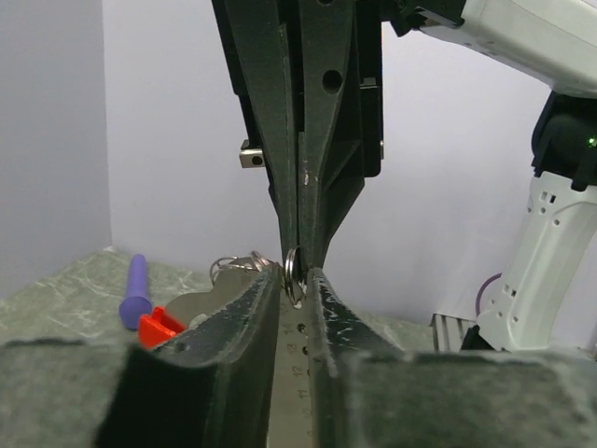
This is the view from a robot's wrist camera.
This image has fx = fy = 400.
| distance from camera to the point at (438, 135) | 67 cm |
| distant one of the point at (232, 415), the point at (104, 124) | the point at (104, 124) |
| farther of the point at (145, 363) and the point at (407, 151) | the point at (407, 151) |
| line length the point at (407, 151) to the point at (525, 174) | 20 cm |
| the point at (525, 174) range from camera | 66 cm |
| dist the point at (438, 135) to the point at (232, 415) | 68 cm |
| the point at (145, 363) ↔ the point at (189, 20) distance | 80 cm |
